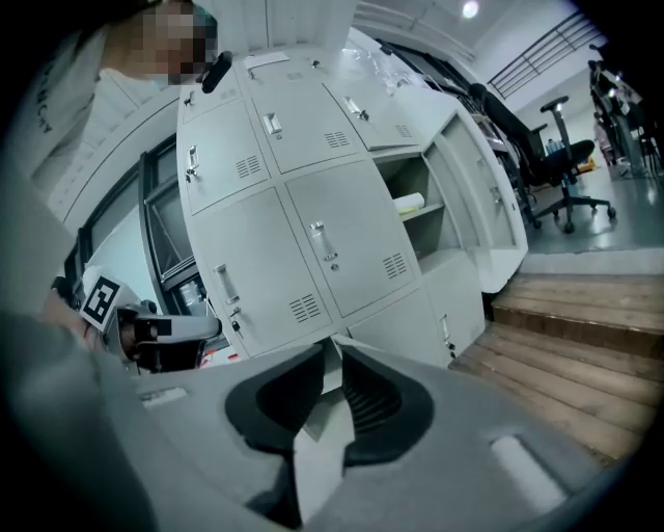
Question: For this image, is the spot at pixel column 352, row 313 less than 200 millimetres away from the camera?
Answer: no

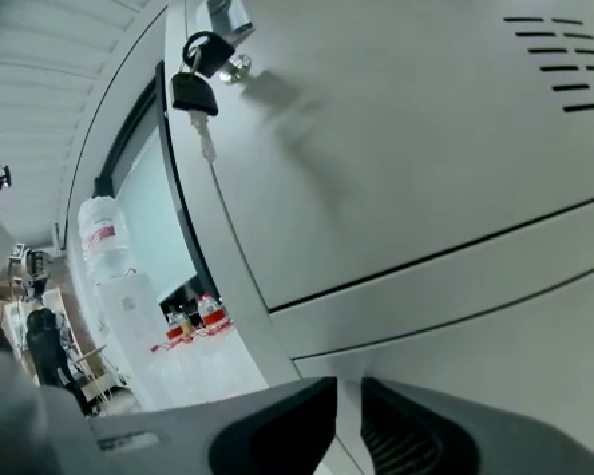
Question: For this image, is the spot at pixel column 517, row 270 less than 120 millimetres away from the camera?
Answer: yes

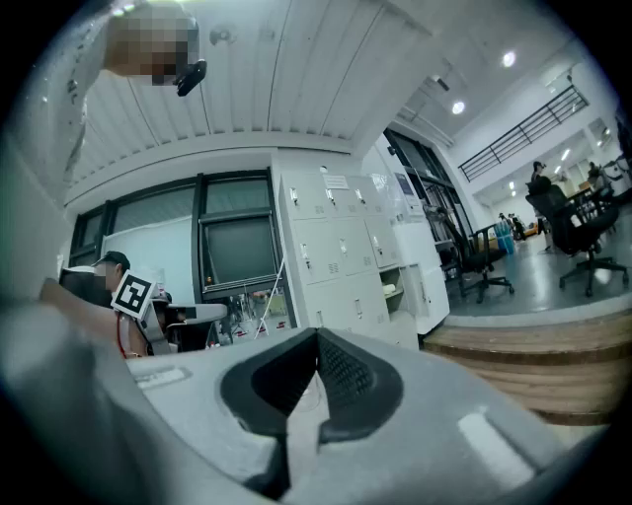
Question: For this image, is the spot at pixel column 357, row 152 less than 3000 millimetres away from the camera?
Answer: yes

